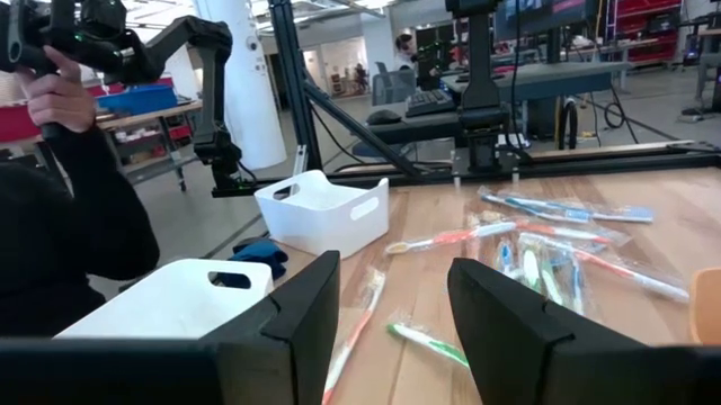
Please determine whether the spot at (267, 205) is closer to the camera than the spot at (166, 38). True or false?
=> true
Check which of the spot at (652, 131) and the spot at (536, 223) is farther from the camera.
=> Farther: the spot at (652, 131)
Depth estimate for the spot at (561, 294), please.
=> Roughly 0.364 m.
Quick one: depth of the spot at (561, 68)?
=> Close to 1.124 m.
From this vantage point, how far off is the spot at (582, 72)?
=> Depth: 0.991 m.
